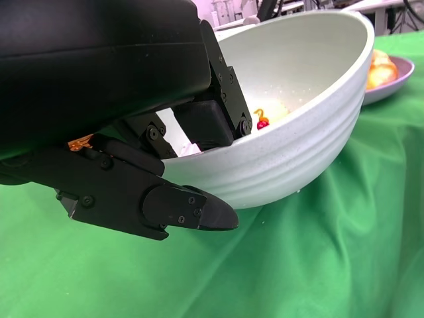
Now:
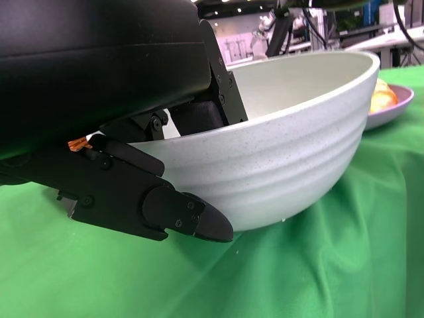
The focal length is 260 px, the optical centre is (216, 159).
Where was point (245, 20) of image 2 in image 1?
out of view
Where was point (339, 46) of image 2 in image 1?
[333, 6]
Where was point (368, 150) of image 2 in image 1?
[371, 125]
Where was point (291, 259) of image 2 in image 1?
[311, 226]
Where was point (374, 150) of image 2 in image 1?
[377, 124]
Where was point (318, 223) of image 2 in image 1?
[333, 194]
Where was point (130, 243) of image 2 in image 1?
hidden
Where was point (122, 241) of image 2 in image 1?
hidden
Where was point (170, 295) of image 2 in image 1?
[208, 260]
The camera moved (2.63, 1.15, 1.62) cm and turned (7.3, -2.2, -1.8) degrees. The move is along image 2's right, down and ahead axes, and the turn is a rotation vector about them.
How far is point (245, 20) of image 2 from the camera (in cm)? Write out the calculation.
In image 1: out of view, so can't triangulate
Depth ≈ 592.7 cm
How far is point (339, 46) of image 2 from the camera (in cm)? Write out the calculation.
In image 1: (333, 6)
Lens distortion: small
With the camera's turn undone = (333, 6) rotated by (-7.3, 2.2, 1.8) degrees = (342, 49)
Parallax in x = 342 − 339 = 3 px, too small to triangulate
Depth ≈ 277.9 cm
